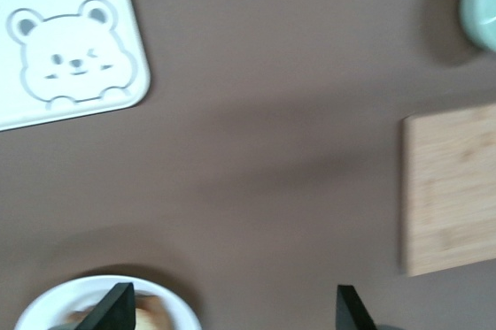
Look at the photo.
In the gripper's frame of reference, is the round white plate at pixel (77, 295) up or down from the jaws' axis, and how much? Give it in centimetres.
down by 12.4 cm

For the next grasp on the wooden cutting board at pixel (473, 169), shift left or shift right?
right

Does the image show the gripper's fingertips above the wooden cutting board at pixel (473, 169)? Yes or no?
no

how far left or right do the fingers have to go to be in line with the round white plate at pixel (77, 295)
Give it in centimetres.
left by 21.3 cm

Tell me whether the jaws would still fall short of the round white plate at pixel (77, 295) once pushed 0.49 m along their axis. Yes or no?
no

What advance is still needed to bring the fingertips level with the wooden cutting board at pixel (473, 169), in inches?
12.0 in

